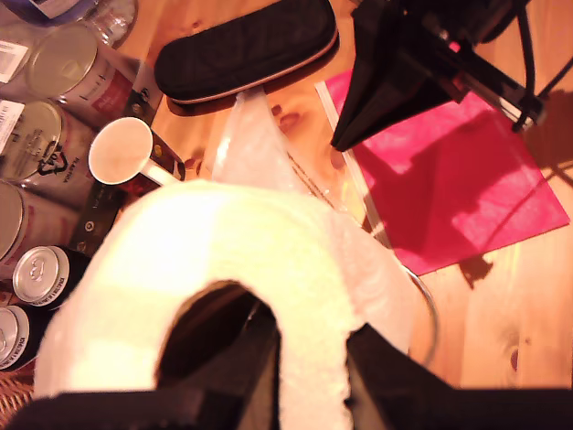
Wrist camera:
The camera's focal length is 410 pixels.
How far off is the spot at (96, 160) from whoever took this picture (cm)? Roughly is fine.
48 cm
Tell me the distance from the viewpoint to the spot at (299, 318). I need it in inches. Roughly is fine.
4 in
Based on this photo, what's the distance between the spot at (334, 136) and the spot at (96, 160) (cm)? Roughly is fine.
31 cm
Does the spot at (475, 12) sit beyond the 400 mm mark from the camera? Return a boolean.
false
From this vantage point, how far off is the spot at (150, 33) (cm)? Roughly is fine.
63 cm
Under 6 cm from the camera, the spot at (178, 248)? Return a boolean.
false
